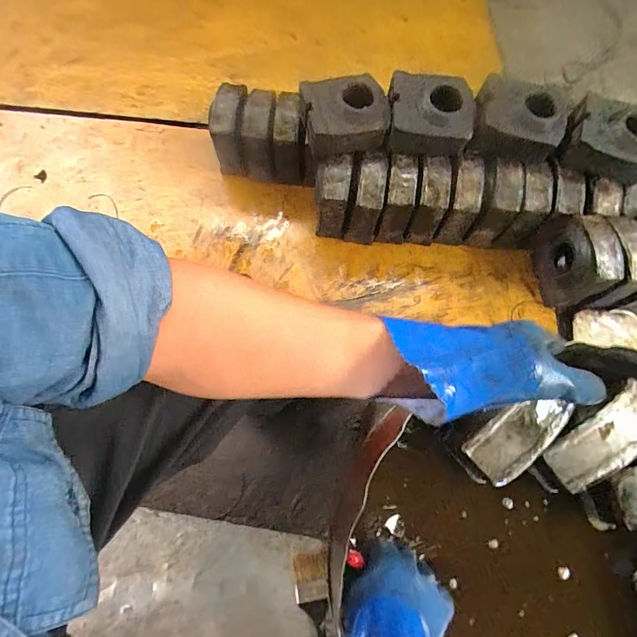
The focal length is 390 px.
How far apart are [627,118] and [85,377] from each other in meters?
1.131

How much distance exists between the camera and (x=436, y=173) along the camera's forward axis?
883mm

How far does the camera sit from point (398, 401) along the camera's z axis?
0.287 m

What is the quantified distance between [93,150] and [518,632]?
141.7cm

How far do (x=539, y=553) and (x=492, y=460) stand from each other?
14.4 centimetres

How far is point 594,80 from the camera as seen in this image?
4.170 ft

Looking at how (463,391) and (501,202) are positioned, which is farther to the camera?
(501,202)

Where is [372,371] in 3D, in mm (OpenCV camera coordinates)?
(40, 40, 292)

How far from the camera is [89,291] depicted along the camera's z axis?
0.230 meters

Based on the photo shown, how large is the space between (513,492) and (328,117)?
0.786m

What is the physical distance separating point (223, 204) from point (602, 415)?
956mm

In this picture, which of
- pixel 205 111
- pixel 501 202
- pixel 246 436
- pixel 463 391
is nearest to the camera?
pixel 463 391

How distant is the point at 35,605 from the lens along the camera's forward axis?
0.207 m

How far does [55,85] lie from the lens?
1324mm

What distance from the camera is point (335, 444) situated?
808mm

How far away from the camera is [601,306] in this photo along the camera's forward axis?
0.951 metres

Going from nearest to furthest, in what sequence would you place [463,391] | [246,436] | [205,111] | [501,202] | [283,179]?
[463,391] < [246,436] < [501,202] < [283,179] < [205,111]

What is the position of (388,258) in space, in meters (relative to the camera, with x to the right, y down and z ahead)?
(0.181, -0.155, 1.004)

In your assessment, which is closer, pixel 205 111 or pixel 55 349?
pixel 55 349

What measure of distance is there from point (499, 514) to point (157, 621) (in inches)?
25.09

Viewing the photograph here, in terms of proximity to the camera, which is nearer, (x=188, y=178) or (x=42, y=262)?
(x=42, y=262)

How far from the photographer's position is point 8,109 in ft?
3.846

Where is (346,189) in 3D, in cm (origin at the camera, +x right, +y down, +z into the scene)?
(6.3, -29.1, 88.0)
